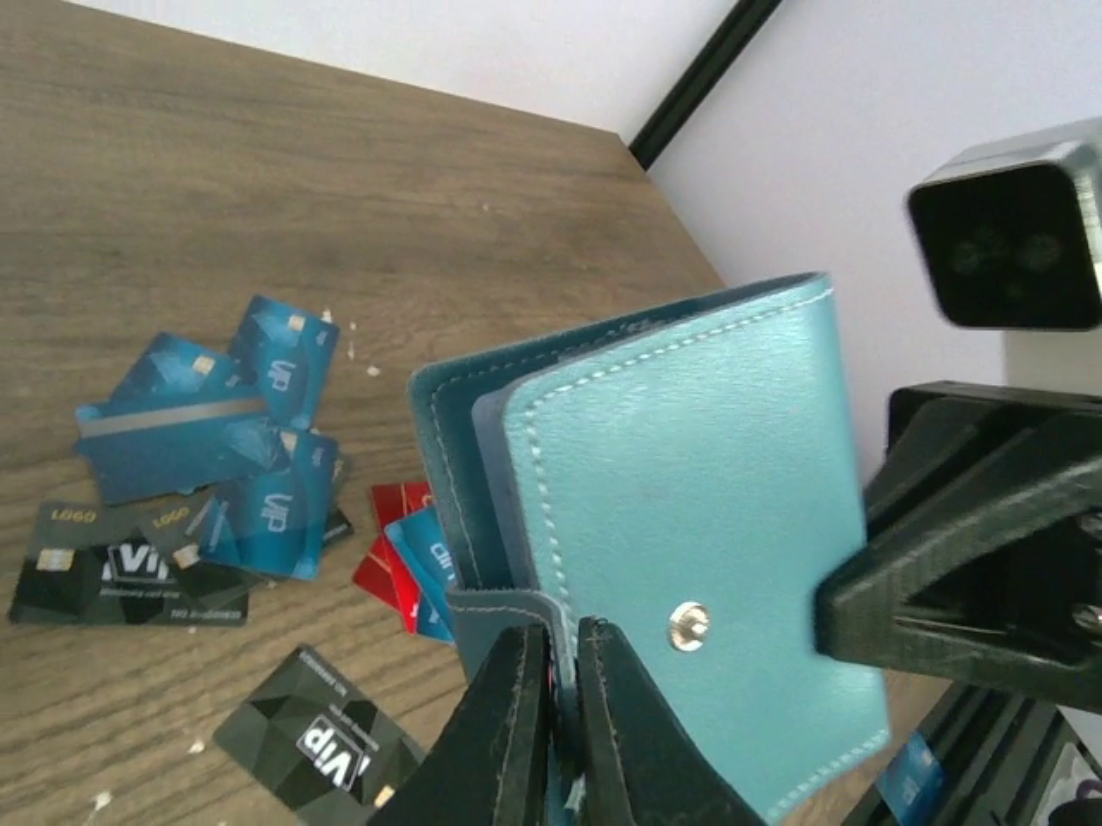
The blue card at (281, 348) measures 5.4 cm across.
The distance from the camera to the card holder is 10.8 cm.
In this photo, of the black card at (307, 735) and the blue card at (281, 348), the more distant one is the blue card.
